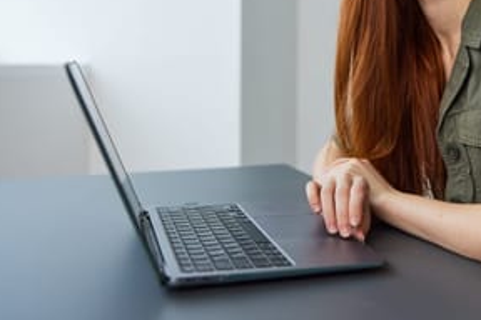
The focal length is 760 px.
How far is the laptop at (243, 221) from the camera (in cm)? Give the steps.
Edge pixels: (72, 91), (383, 265)
Physical size ~ 37.4 cm
Size in the image = sqrt((383 - 72)**2 + (265 - 91)**2) = 356 px
Distance = focal length * physical size / size in the image = 760 * 37.4 / 356 = 79.8 cm
